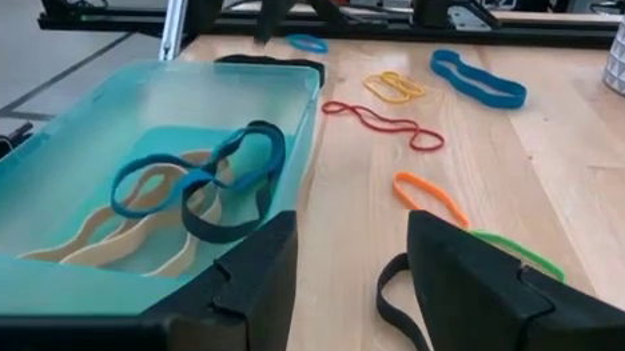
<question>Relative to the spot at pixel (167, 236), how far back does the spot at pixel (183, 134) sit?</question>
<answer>11.7 centimeters</answer>
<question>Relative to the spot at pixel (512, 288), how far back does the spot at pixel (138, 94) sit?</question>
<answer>34.4 centimeters</answer>
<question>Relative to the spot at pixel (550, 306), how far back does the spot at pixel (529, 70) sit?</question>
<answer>48.6 centimeters</answer>
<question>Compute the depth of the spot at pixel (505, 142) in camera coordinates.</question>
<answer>40.8 centimeters</answer>
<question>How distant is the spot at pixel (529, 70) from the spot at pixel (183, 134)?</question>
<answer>43.4 centimeters</answer>
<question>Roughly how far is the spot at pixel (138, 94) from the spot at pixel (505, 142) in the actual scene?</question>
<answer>35.3 centimeters</answer>
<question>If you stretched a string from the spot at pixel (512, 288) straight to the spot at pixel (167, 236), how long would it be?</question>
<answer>27.5 centimeters</answer>
